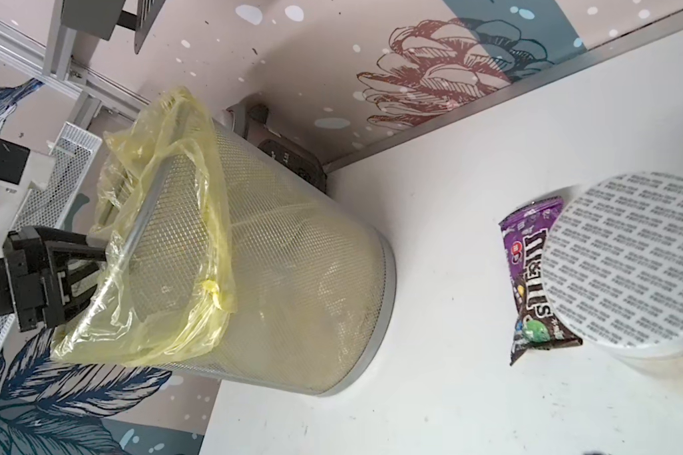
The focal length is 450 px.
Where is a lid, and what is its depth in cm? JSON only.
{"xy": [643, 278], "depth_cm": 20.0}
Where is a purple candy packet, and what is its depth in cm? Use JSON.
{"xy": [540, 330], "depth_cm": 33.7}
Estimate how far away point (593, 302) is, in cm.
21.3
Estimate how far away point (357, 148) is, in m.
0.746
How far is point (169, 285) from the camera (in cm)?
35.5
